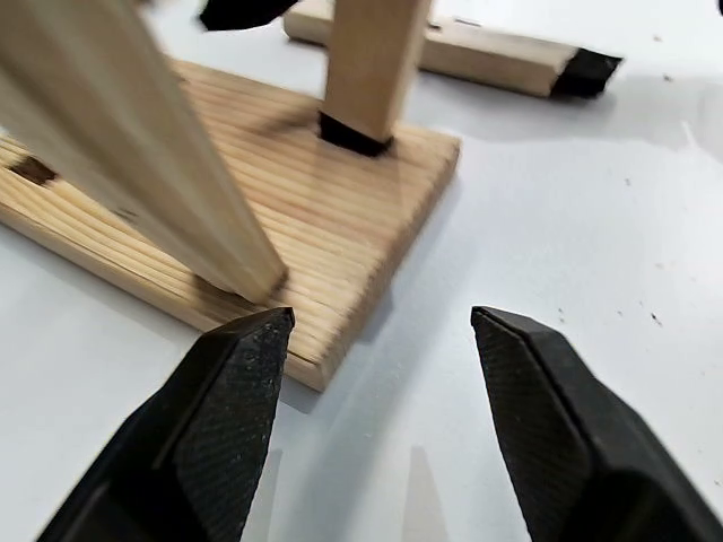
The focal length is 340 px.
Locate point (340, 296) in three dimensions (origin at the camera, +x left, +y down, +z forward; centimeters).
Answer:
(1.2, 0.1, 13.1)

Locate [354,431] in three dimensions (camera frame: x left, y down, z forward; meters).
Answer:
(0.006, 0.052, 0.127)

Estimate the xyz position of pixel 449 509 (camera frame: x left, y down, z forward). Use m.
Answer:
(-0.026, 0.073, 0.115)

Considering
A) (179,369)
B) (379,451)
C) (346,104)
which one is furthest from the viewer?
(346,104)

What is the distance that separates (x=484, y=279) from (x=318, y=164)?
0.331 ft

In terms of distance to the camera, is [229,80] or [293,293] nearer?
[293,293]

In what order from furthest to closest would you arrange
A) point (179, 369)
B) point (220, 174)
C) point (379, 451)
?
1. point (379, 451)
2. point (220, 174)
3. point (179, 369)

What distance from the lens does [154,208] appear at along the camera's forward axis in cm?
8.3

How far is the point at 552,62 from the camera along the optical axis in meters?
0.218

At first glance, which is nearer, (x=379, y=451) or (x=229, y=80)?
(x=379, y=451)

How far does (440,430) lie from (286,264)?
0.088m

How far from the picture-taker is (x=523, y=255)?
0.169m

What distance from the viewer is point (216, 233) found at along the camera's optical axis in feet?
0.321

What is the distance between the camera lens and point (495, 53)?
0.749ft

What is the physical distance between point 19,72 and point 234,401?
0.216 ft

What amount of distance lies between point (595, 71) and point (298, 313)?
0.804ft

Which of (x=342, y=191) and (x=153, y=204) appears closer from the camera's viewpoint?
(x=153, y=204)

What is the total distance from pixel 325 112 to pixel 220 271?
11.4 cm

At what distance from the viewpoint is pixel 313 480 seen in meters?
0.121

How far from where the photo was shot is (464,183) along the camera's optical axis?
0.640 ft

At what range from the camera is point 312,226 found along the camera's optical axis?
0.498 feet

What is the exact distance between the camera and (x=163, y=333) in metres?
0.152
